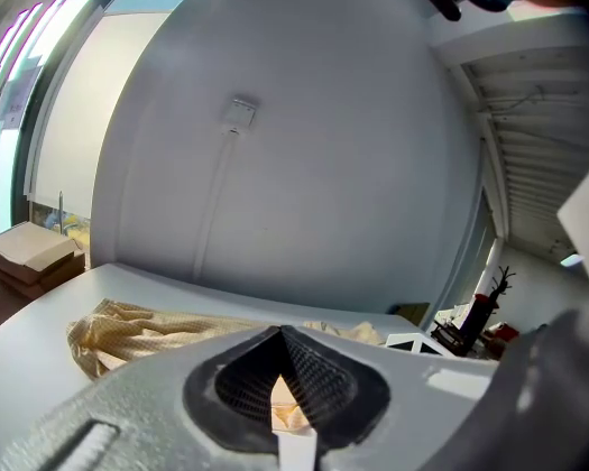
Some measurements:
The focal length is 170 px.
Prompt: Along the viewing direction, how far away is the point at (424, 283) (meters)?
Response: approximately 1.043 meters

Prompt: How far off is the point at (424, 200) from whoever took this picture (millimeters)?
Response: approximately 807 millimeters

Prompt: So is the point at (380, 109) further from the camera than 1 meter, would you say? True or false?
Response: false

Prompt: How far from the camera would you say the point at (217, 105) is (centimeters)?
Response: approximately 38.9 centimeters

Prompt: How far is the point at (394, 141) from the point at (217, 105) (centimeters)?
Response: approximately 69.8 centimeters

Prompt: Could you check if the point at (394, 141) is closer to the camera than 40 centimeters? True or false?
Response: false

